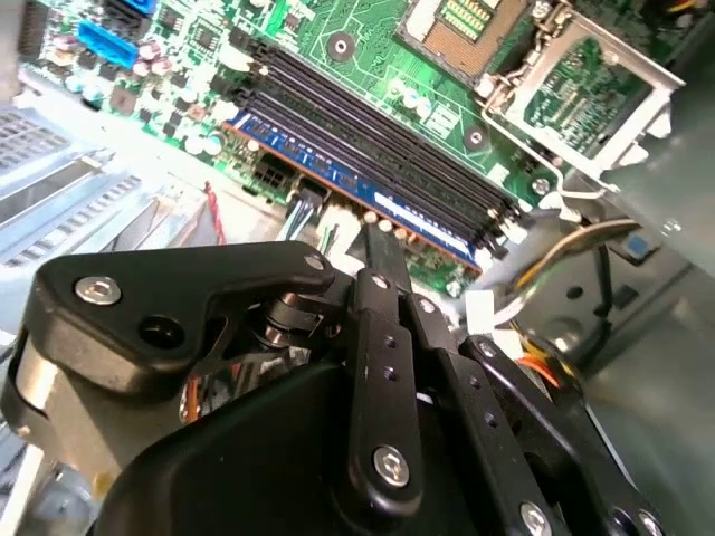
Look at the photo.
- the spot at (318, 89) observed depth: 19 cm
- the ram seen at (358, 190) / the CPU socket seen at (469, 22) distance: 8 cm
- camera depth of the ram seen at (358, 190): 20 cm
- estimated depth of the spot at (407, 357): 9 cm
